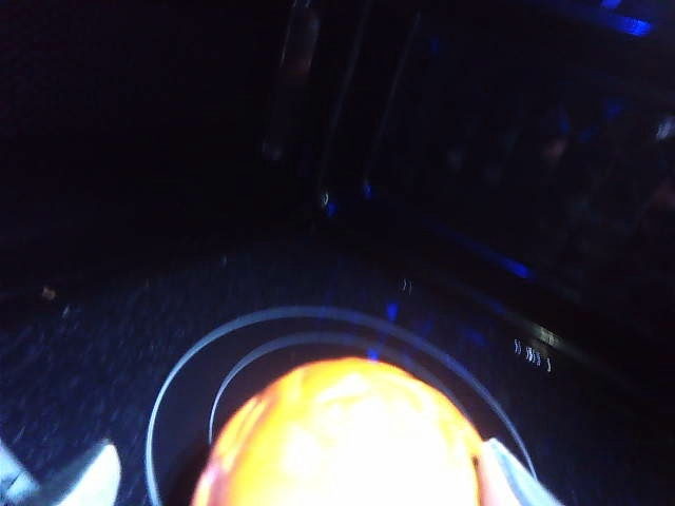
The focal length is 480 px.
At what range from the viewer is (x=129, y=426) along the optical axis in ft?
0.546

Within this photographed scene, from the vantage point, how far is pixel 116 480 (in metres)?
0.087

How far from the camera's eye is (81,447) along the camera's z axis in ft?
0.508

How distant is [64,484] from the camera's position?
82 mm

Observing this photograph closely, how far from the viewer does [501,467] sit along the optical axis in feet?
0.284

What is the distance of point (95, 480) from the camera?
0.082m

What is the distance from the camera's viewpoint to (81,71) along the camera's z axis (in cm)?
20.3

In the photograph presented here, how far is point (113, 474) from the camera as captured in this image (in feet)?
0.284
